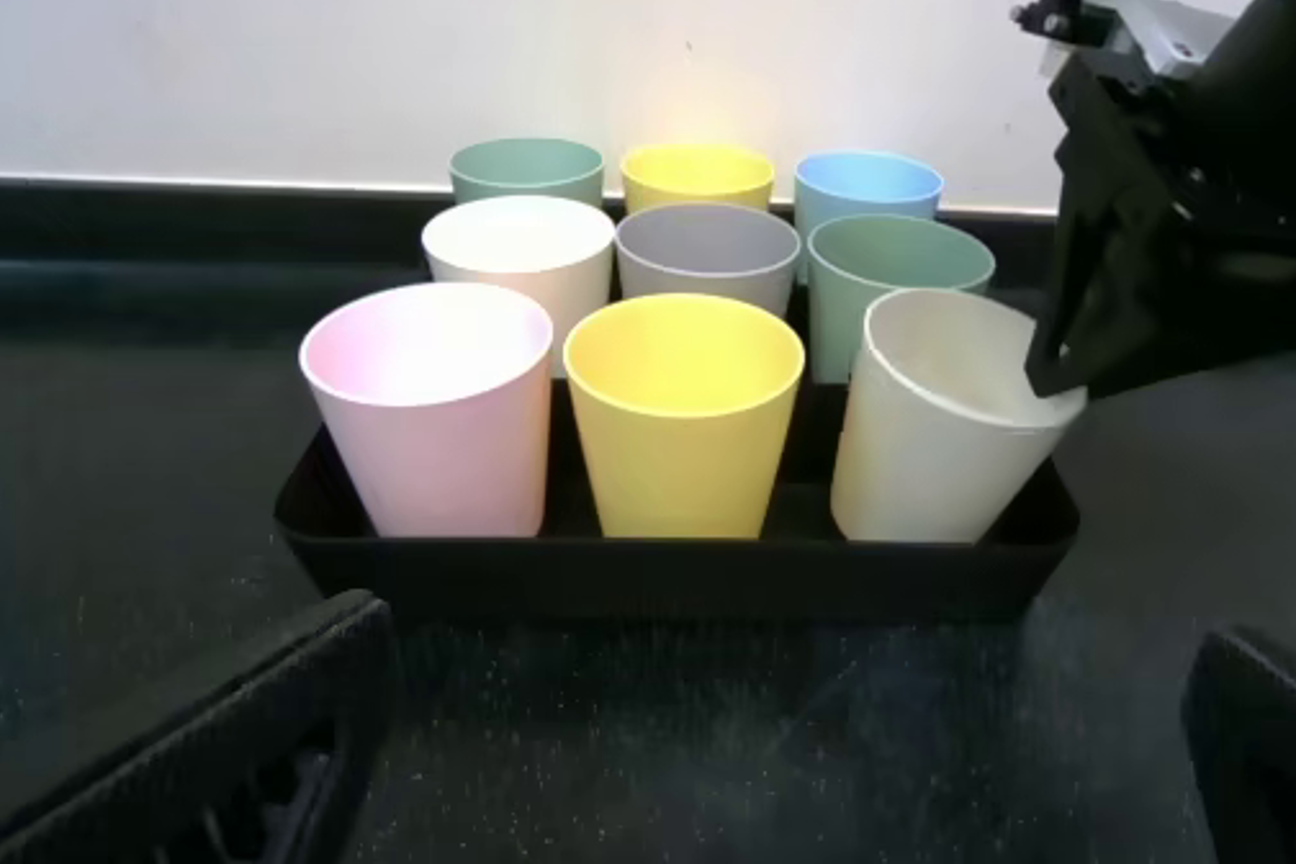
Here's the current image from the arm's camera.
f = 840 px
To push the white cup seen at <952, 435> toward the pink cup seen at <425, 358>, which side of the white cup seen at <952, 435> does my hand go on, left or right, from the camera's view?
right

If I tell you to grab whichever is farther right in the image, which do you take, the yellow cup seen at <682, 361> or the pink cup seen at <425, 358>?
the yellow cup

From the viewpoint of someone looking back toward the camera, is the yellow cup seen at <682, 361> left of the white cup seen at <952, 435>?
no

